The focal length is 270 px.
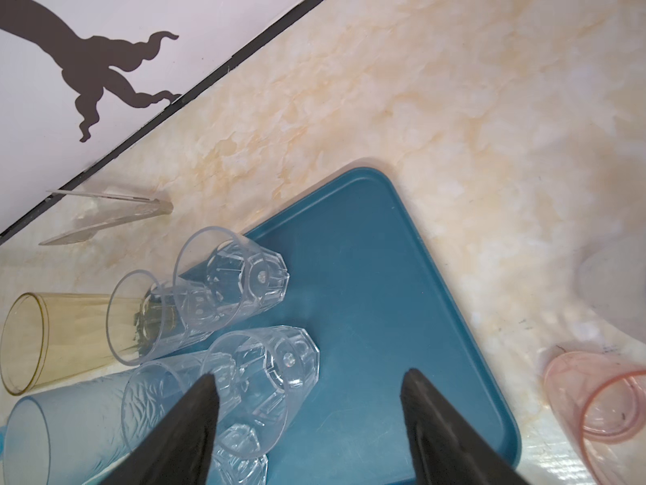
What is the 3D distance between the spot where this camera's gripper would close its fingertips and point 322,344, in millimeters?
193

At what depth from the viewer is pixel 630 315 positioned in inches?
8.32

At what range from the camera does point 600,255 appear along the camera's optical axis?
0.22 metres

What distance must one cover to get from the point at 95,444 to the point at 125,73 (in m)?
0.43

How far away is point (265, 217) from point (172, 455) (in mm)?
274

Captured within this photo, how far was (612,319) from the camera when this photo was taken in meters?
0.21

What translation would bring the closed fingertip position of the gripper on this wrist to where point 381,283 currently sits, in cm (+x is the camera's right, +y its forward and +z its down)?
(6.2, 17.2, -0.9)

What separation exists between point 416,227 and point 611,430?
0.19m

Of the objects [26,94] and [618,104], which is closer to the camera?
[618,104]

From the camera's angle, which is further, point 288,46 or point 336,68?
point 288,46

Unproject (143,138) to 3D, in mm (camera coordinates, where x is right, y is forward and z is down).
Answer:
(-290, 418, -157)

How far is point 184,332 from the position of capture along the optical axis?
0.874 ft

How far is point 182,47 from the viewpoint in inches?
14.39

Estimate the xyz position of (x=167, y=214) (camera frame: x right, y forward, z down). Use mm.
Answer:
(-226, 382, -39)

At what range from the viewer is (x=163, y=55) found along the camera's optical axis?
36.8cm

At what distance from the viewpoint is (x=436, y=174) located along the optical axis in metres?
0.27

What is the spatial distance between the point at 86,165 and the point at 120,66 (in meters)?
0.22

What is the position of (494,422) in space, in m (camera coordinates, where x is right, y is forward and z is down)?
(0.136, 0.230, 0.134)

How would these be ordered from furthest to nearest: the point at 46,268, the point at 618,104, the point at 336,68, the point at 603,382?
the point at 46,268 > the point at 336,68 > the point at 618,104 > the point at 603,382

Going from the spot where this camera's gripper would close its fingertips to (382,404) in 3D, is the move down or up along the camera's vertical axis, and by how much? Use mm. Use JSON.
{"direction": "down", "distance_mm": 92}

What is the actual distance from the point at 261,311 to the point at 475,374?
0.20 m

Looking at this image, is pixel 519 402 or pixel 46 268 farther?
pixel 46 268

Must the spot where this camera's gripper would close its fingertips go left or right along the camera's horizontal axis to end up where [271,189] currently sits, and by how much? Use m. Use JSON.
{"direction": "left", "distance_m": 0.057}

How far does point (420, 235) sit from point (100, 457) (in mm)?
338

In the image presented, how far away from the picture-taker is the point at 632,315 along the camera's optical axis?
0.692 ft

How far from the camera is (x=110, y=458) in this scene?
243 millimetres

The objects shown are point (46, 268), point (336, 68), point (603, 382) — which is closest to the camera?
point (603, 382)
